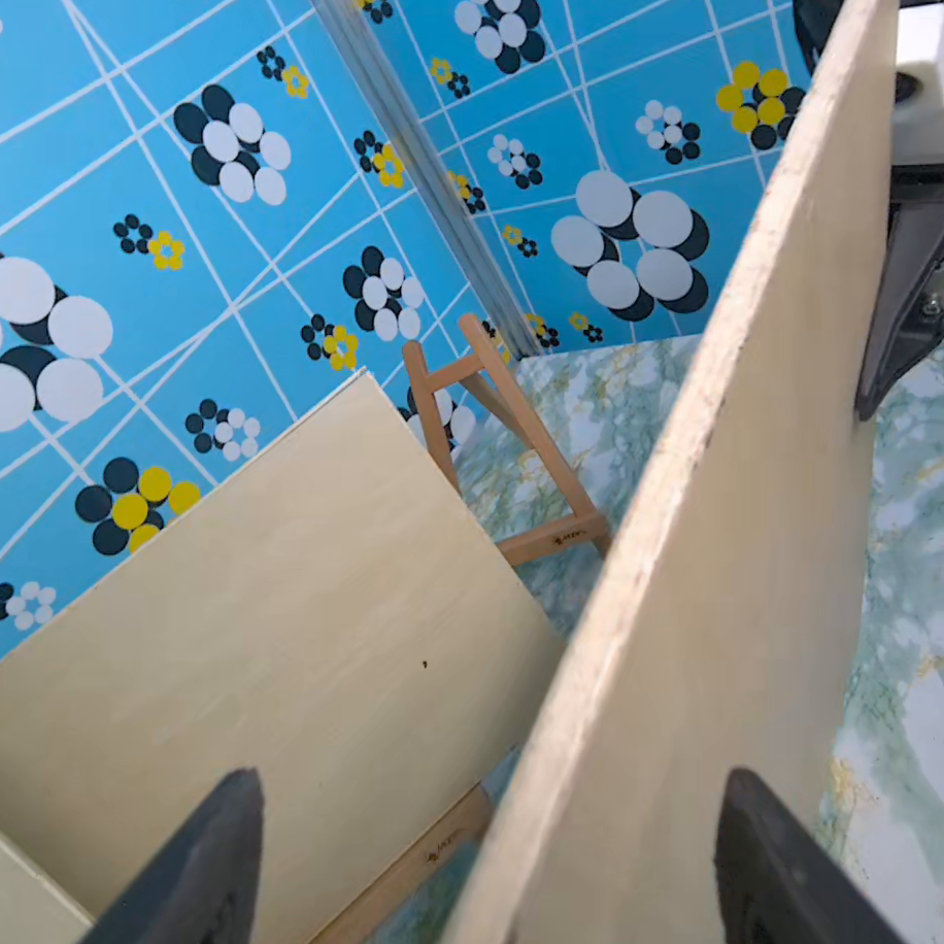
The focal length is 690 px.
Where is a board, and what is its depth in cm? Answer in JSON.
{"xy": [319, 640], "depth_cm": 53.9}
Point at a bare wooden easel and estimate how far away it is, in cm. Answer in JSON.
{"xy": [580, 528], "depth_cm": 68.8}
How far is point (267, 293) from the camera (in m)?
0.813
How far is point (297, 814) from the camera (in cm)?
53.9
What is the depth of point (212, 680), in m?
0.526
